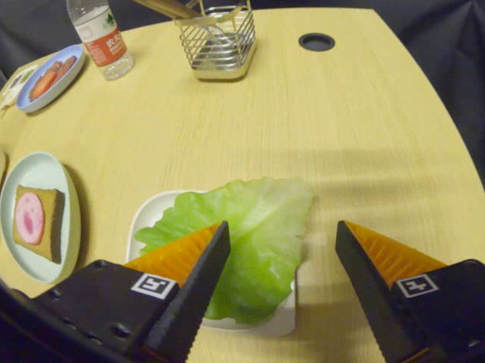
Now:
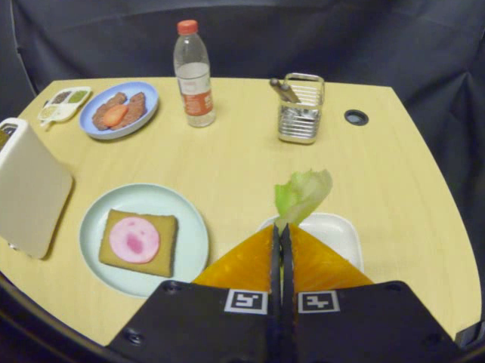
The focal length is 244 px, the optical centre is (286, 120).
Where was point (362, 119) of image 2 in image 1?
[326, 44]
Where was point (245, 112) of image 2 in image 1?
[166, 54]
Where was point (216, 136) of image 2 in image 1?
[128, 87]
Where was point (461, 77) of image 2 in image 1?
[466, 6]
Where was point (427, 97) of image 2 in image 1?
[427, 30]
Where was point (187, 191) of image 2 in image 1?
[80, 157]
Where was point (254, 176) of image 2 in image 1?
[150, 133]
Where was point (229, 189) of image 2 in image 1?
[118, 151]
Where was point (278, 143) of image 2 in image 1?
[196, 83]
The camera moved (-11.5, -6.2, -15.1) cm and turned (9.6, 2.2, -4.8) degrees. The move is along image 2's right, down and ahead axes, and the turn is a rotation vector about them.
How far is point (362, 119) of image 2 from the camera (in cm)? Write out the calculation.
Same point in image 1: (326, 44)
Lens distortion: too large to triangulate
Depth by eye ≈ 52.9 cm
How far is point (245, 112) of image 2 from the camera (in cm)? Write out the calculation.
Same point in image 1: (166, 54)
Lens distortion: too large to triangulate
Depth by eye ≈ 53.0 cm
